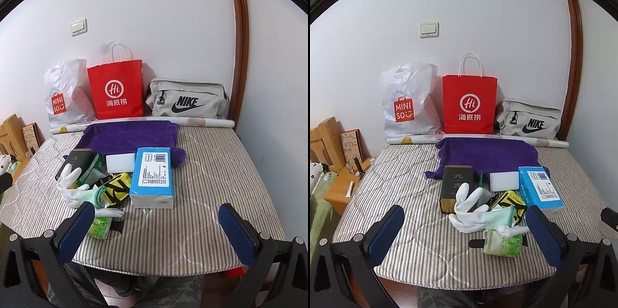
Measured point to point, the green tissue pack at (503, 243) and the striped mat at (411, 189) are 292 millimetres apart.
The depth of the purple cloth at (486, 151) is 562 millimetres.
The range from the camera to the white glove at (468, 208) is 280 millimetres.
